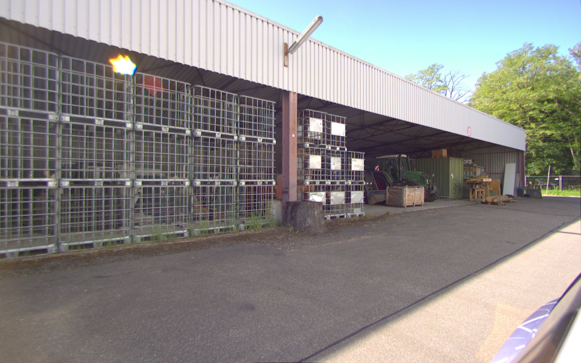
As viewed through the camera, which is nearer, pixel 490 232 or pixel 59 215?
pixel 59 215

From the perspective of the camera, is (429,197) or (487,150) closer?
(429,197)

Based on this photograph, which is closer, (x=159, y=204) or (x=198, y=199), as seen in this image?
(x=159, y=204)

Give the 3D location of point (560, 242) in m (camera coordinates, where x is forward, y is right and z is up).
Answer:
(6.98, 6.36, -1.44)

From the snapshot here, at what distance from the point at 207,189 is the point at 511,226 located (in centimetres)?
925

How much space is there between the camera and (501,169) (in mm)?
27265

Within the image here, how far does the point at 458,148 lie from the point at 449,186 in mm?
11801

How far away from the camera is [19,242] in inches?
214

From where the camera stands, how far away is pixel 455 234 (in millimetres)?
7806

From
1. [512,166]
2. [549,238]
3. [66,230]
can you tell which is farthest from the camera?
[512,166]

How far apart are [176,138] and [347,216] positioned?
624 cm

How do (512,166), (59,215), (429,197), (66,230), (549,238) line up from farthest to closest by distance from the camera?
(512,166), (429,197), (549,238), (66,230), (59,215)

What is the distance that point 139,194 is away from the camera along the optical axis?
714 cm

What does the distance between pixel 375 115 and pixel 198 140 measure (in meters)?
13.6

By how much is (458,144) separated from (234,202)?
2825 centimetres

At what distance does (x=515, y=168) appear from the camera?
1036 inches

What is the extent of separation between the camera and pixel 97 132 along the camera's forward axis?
651 centimetres

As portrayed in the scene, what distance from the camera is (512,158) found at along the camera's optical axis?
1050 inches

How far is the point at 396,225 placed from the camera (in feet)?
30.5

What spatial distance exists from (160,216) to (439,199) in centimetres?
1803

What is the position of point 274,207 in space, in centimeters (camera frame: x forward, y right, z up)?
(856, -36, -82)

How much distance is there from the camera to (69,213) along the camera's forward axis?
222 inches

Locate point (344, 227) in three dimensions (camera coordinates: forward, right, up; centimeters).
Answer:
(854, 163, -136)
